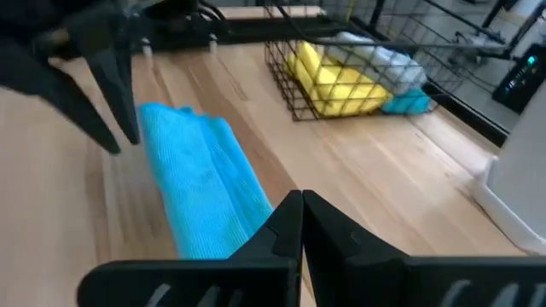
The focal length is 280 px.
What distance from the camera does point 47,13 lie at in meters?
0.151

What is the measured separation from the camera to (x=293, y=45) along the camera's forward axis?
54.8cm

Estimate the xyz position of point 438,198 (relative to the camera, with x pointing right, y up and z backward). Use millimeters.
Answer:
(184, -50, -314)

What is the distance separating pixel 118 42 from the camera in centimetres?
16.6

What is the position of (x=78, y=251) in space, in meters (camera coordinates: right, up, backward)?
(-0.156, -0.077, -0.215)

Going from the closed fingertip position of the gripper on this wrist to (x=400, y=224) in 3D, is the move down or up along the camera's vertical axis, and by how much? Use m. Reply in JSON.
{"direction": "down", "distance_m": 0.053}

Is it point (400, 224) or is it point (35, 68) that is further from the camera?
point (400, 224)

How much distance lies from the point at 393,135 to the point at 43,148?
418mm

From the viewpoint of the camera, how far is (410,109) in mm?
413

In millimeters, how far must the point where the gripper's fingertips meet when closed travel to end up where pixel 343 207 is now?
188

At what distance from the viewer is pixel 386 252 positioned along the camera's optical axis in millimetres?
59

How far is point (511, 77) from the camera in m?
2.332

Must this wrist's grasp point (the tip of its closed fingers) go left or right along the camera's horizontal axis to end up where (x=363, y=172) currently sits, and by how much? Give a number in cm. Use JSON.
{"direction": "right", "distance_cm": 9.1}

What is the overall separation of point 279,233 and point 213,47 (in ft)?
1.554

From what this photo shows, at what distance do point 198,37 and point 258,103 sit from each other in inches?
7.39

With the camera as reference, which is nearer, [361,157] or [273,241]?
[273,241]

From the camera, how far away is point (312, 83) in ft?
1.276

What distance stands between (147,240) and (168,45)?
34.9cm

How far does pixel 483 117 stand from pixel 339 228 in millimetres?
476

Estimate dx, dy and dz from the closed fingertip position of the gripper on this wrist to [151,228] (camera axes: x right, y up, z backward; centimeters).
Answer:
(-11.9, -4.5, -12.9)

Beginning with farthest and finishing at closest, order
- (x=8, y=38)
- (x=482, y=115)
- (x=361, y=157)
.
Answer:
(x=482, y=115)
(x=361, y=157)
(x=8, y=38)

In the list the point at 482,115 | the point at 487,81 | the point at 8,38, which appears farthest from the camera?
the point at 487,81

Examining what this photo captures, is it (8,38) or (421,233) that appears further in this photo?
(421,233)

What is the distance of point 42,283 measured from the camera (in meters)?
0.197

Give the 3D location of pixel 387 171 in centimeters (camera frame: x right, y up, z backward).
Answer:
(13.4, -2.1, -33.3)

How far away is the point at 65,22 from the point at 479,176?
0.439 m

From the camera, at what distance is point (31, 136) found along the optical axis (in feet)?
0.955
